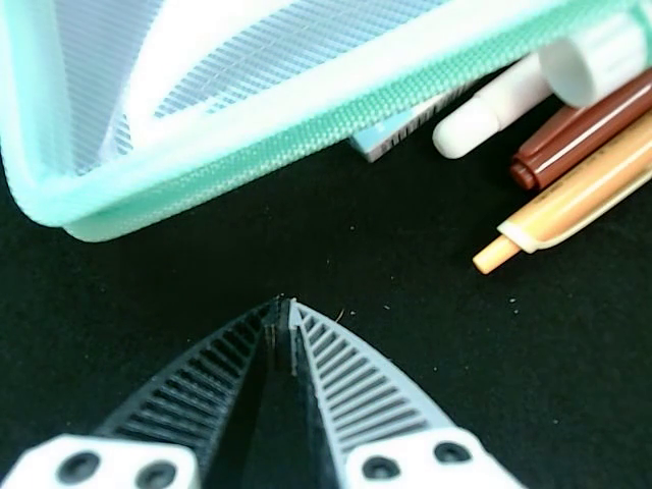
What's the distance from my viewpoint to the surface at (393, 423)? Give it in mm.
87 millimetres
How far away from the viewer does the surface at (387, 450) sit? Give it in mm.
76 millimetres
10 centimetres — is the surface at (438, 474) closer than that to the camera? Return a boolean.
True
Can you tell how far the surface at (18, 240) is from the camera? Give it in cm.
19 centimetres
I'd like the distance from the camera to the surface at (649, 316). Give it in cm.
15 centimetres
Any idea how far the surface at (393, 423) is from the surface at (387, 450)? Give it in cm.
1 centimetre
